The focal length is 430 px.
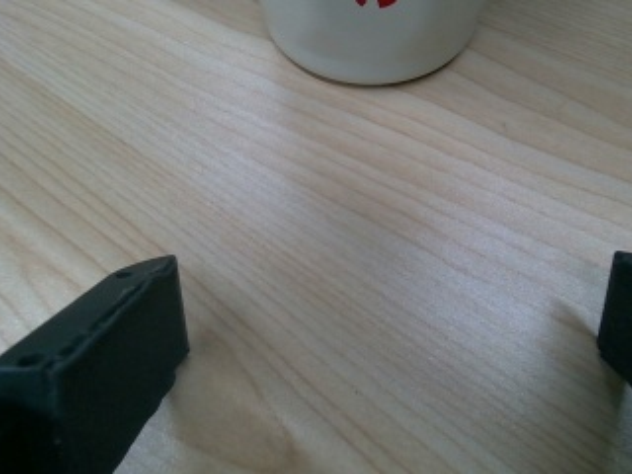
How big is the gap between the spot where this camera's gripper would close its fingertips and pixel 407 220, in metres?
0.01

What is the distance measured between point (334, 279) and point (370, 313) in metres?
0.01

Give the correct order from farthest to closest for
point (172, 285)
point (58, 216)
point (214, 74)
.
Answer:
point (214, 74) > point (58, 216) > point (172, 285)

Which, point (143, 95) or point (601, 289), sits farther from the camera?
point (143, 95)

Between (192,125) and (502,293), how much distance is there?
0.322 ft

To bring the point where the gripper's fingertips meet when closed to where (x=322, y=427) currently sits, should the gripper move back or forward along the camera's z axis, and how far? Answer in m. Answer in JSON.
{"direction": "back", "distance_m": 0.021}

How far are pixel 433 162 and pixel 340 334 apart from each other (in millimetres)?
54

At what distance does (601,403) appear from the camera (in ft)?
0.28

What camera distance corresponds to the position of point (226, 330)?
0.10 metres

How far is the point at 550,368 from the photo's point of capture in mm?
90

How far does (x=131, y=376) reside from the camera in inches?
2.63

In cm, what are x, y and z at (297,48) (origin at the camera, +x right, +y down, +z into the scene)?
(-0.5, -5.8, 13.2)

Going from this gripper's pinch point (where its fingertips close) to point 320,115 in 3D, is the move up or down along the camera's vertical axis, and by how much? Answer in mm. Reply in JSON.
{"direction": "up", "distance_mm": 43}

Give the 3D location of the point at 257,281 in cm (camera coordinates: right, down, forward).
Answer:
(-1.4, 1.1, 10.6)

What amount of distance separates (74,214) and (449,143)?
10.4 cm

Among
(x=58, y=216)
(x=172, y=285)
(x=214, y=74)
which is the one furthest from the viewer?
(x=214, y=74)

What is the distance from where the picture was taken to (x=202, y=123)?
130mm

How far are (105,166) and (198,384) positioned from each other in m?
0.07

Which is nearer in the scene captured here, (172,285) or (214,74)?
(172,285)

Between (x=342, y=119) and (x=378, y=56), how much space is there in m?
0.02

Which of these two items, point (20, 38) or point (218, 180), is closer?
point (218, 180)

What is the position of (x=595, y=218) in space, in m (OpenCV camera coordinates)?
(0.073, -0.005, 0.106)

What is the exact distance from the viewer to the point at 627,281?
0.07 metres

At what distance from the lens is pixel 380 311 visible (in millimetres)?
100

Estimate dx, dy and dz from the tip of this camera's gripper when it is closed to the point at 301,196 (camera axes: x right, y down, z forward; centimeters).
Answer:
(-2.3, -1.7, 0.5)

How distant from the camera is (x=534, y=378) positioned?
9.0cm

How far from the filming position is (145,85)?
0.455 ft
